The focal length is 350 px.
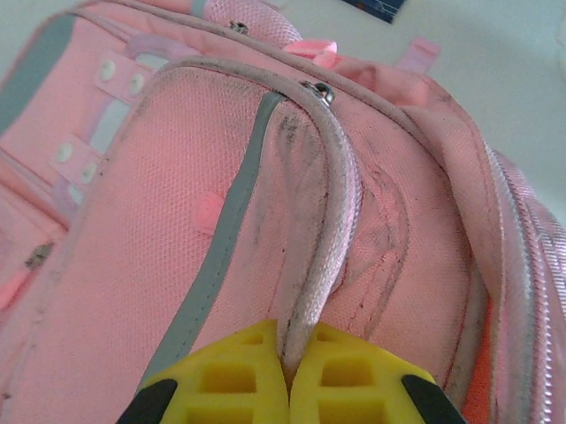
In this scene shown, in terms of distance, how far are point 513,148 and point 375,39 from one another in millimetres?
155

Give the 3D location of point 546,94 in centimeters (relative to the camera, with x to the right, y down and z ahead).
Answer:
(23.0, -10.1, 30.1)

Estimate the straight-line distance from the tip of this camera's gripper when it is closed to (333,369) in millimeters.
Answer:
24

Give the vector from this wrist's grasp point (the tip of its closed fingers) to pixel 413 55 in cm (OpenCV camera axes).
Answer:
(11.6, -17.6, 22.1)

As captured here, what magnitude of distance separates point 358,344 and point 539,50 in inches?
14.36

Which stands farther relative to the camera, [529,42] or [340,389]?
[529,42]

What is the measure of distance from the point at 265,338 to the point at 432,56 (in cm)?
32.1

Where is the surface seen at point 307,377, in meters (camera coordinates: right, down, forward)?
(0.004, 0.031, 0.064)

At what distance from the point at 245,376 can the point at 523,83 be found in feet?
1.158

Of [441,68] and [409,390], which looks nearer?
[409,390]

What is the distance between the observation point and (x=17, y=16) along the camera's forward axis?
33.8cm

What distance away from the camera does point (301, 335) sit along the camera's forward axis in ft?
0.250

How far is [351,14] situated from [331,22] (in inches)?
0.85

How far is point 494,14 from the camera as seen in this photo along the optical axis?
1.064 feet

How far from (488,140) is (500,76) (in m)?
0.065

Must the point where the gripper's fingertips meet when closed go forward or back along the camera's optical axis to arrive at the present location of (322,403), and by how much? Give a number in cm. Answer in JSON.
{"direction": "back", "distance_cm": 3.7}

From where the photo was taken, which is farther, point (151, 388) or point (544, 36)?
point (544, 36)

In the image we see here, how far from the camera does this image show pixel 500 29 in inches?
12.59

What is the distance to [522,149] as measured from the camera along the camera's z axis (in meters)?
0.288

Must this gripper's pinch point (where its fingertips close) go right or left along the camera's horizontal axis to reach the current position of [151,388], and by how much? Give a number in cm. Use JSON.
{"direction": "left", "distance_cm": 2.5}

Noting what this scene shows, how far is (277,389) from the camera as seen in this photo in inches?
2.38

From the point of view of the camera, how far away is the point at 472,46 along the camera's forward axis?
0.316 meters

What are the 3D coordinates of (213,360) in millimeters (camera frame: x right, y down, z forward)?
(-14, 31, 71)

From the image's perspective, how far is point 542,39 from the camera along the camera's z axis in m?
0.316

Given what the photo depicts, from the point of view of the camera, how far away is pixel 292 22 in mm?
328
